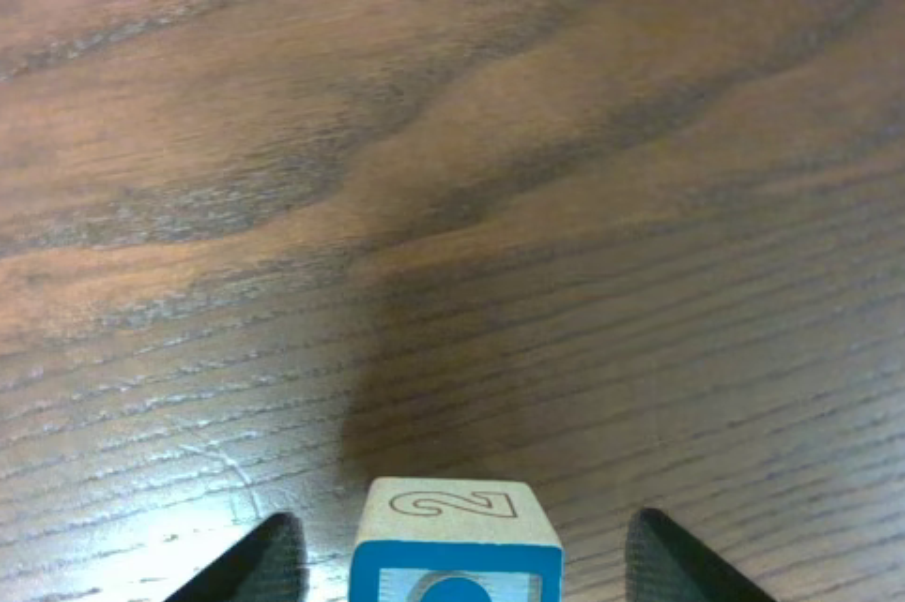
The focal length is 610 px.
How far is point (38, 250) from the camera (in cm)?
10.8
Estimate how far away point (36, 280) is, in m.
0.108
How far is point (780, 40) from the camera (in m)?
0.113
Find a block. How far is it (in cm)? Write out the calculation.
Position in the image: (457, 561)
Endpoints: (350, 576), (562, 576)
Size in pixels = 562 - 350 = 212 px
Real size ≈ 2.9 cm
Depth = focal length · real size / size in pixels = 610 · 2.9 / 212 = 8.3 cm
